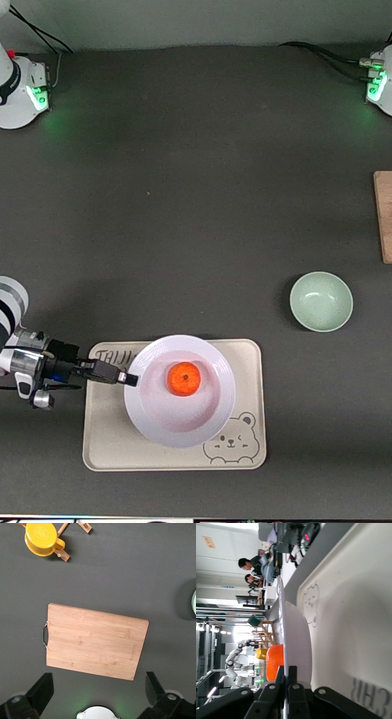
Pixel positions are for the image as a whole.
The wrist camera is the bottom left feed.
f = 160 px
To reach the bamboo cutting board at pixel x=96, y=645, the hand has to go left.
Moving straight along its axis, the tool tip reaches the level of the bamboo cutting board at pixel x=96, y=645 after 38.6 centimeters.
